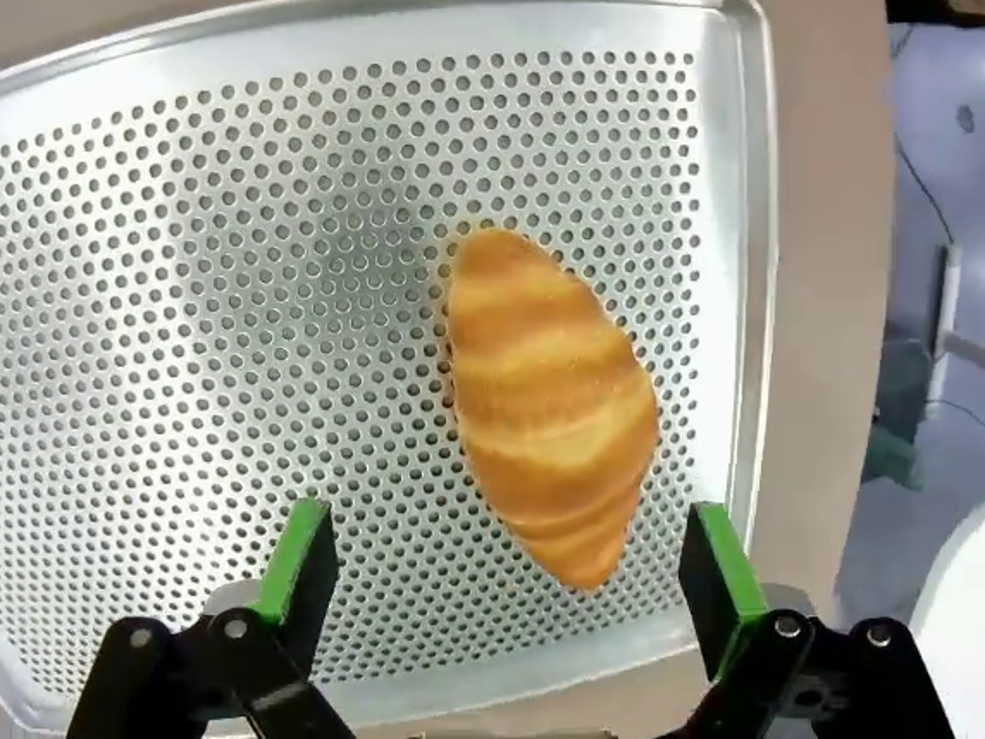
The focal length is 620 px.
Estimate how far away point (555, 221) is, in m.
0.22
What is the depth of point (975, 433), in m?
1.62
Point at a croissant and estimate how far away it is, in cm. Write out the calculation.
Position in the image: (546, 403)
Edges: (459, 428), (652, 384)
Size in the image = √((652 − 459)² + (428 − 384)²) = 198 px
True size ≈ 6.5 cm
Distance = focal length × true size / size in the image = 620 × 6.5 / 198 = 20.4 cm
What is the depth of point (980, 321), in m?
1.53
